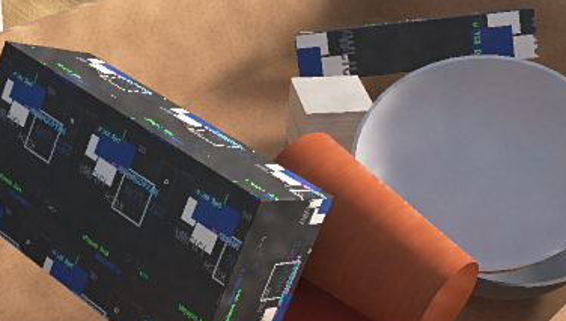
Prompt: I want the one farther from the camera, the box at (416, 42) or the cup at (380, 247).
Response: the box

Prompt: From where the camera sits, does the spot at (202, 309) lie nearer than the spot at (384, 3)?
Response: yep

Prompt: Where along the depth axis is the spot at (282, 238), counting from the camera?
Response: 0.480 m

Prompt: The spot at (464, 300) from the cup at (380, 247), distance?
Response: 0.064 m

